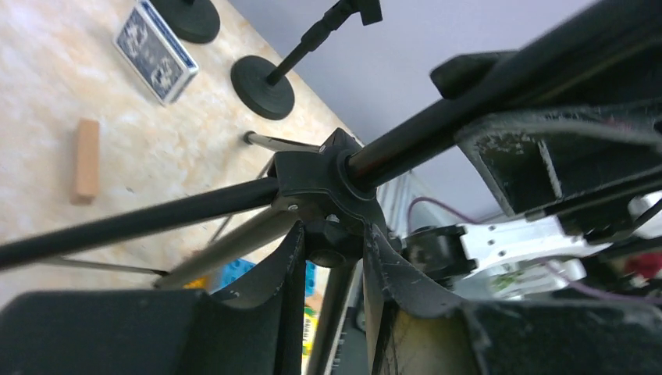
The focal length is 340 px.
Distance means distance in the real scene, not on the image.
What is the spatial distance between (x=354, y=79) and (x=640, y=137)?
1.914 feet

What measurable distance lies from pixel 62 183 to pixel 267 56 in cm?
37.8

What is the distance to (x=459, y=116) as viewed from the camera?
0.119 m

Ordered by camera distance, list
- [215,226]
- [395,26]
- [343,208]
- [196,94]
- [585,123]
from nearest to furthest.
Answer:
[585,123], [343,208], [215,226], [196,94], [395,26]

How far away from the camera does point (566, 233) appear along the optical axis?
0.918 ft

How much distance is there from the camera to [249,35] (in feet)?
1.844

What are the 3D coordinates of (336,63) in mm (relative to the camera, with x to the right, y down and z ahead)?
(1, -240, 652)

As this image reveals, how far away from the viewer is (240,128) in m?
0.467

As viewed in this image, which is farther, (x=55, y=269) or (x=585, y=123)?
(x=55, y=269)

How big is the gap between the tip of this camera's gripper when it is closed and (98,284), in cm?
24.9

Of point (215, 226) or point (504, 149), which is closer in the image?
point (504, 149)

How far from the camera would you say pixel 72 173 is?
301 mm

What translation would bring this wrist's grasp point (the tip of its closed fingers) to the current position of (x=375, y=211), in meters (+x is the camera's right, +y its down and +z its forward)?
(0.018, -0.008, 0.009)

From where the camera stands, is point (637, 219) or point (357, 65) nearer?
point (637, 219)

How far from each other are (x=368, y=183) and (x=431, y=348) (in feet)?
0.341

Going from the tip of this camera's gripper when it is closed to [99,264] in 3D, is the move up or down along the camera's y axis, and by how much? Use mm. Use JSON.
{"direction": "down", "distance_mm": 47}

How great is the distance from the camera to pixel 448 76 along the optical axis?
11.8 centimetres

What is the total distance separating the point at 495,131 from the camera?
0.108 meters

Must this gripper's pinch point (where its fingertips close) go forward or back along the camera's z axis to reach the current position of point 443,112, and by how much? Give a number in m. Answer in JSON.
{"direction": "back", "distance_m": 0.027}

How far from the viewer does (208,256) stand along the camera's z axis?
0.231 m

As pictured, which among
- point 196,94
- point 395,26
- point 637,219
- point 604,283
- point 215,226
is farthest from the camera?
point 395,26

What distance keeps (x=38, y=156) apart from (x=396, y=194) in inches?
21.82

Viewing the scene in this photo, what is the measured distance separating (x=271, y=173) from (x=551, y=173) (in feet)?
0.389

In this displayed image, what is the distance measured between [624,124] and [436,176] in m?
0.667

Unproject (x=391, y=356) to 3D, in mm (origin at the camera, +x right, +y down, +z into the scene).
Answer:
(11, 35, 69)

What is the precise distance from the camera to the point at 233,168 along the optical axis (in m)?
0.429

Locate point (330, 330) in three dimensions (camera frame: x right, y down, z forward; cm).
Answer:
(-0.3, 7.7, 18.1)
